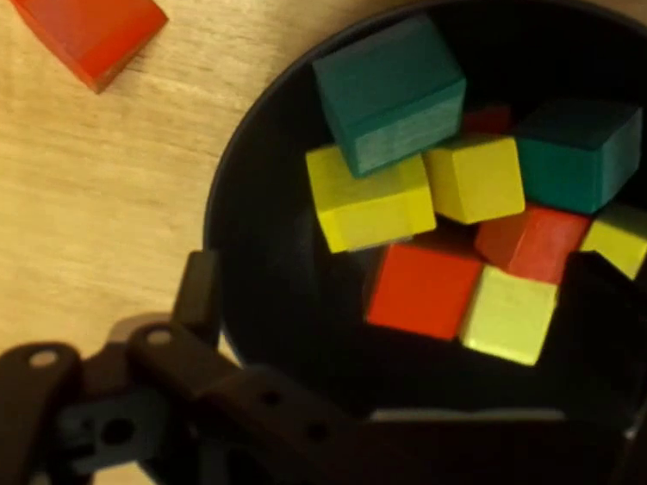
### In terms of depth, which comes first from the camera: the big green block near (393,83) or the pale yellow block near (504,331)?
Comparing how far the big green block near (393,83) and the pale yellow block near (504,331) are from the camera, the nearer is the big green block.

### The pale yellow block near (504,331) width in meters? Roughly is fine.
The width across the pale yellow block near (504,331) works out to 0.03 m.

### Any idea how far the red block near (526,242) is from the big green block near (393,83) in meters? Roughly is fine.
The red block near (526,242) and the big green block near (393,83) are 0.08 m apart.

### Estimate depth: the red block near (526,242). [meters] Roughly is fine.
Along the camera's viewing axis, the red block near (526,242) is 0.23 m out.

